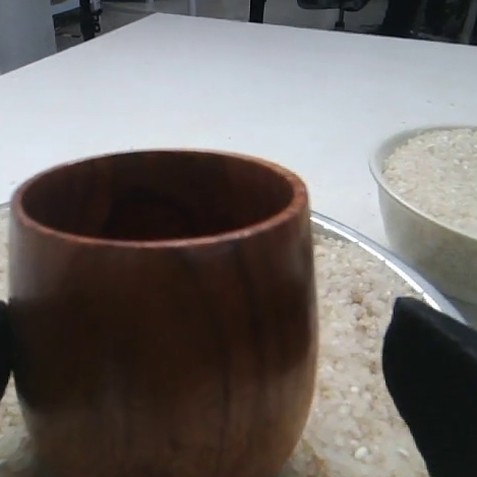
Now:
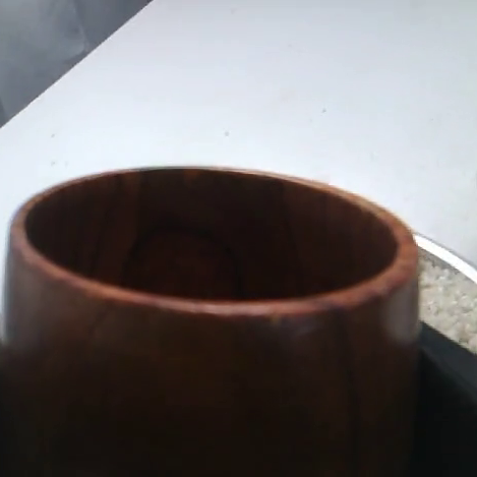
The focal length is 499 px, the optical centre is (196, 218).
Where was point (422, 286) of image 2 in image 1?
[316, 254]
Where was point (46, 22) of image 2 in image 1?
out of view
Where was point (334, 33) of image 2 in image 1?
[242, 86]
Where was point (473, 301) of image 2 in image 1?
[366, 264]
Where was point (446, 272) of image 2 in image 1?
[339, 242]
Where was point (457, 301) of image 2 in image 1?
[349, 264]
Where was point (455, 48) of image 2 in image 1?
[348, 106]
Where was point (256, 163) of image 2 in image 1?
hidden
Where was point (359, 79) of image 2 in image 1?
[263, 120]
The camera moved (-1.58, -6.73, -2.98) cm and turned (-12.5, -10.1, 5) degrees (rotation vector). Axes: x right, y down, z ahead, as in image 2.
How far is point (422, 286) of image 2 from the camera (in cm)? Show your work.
Match in image 1: (316, 254)
Lens distortion: small
Without the rotation = (316, 254) rotated by (12.5, 10.1, -5) degrees = (414, 128)
Shift in y = 128 − 286 = -158 px
Pixels from centre = 128 − 218 = -90 px
Depth = (focal length × move down − pixels from centre × move ahead) / shift = (499 × (-6.73) − (-90) × (-2.98)) / (-158) = (-3358.27 − 268.2) / (-158) = -3626.47 / (-158) = 23.0 cm
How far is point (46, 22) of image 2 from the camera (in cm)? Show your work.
Match in image 1: out of view, so can't triangulate
Estimated depth ≈ 64.7 cm
